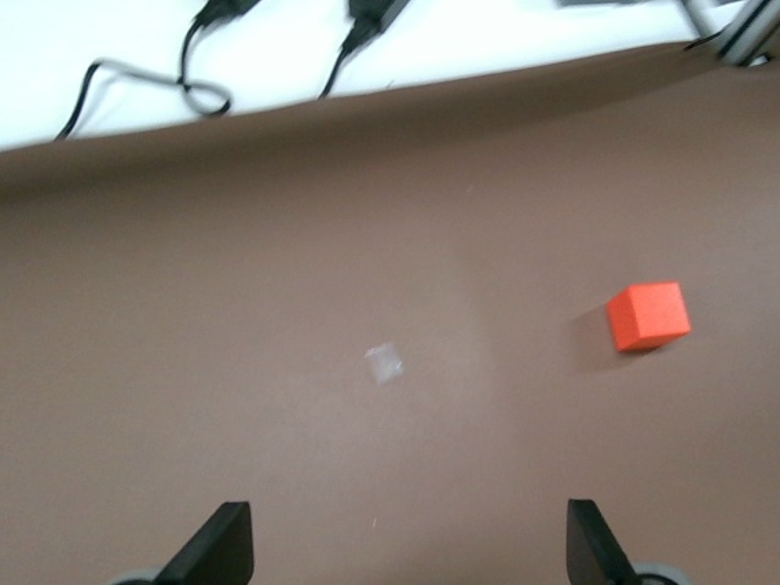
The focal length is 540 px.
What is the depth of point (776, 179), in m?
0.599
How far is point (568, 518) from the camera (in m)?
0.144
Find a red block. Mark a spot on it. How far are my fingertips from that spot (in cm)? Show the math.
Where the fingertips would meet: at (410, 511), depth ≈ 16.4 cm
Red block: at (650, 314), depth ≈ 47.1 cm
Ahead = object depth - fingertip depth = 47.1 - 16.4 = 30.7 cm
Right of the fingertips ≈ 19.2 cm
Down from the fingertips ≈ -5.8 cm
Total distance = √(ahead² + right² + down²) = √(30.7² + 19.2² + (-5.8)²) = 36.7 cm
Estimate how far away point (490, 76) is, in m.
0.577
